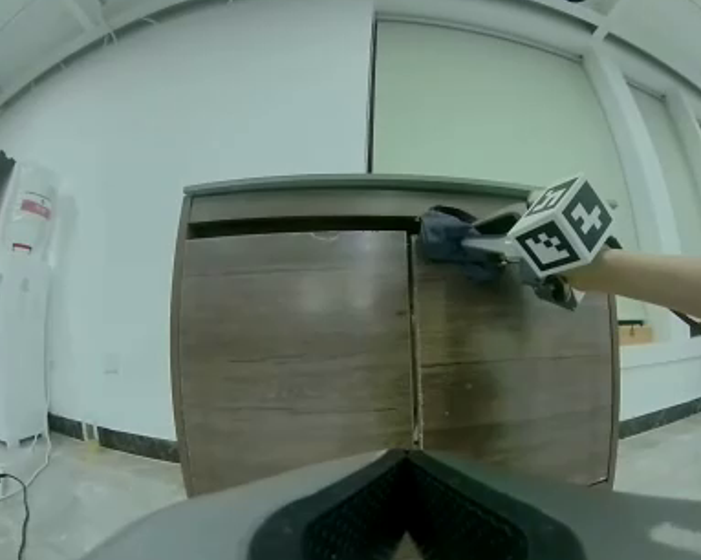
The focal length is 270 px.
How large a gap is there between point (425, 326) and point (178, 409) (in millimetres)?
409

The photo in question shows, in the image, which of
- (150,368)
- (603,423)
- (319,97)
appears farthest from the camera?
(319,97)

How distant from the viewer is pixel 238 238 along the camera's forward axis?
43.2 centimetres

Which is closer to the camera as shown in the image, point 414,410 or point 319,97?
point 414,410

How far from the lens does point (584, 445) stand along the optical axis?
312 millimetres

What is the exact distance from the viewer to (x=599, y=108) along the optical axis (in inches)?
48.58

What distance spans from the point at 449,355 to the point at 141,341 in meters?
1.161

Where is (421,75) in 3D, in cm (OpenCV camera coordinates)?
(35.4, -115.3, 135.0)

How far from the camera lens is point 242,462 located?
1.185ft

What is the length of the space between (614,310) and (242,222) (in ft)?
2.153

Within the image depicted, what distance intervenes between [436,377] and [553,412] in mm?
212

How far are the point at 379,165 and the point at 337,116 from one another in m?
0.288

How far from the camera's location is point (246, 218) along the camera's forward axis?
0.438 m

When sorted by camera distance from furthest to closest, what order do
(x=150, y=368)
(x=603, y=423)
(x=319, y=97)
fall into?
(x=319, y=97) > (x=150, y=368) > (x=603, y=423)

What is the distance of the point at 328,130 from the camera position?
3.622ft

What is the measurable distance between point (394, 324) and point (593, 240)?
0.272 meters

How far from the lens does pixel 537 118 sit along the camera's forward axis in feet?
4.075

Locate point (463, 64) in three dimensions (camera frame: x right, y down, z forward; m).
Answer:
(0.611, -1.299, 1.352)

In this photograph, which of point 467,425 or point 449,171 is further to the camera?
point 449,171

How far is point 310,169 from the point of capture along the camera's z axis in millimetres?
1068

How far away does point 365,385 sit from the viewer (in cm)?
37.4

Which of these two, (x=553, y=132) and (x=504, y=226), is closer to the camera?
(x=504, y=226)

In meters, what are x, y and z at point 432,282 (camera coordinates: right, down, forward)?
(0.121, 0.003, 0.396)
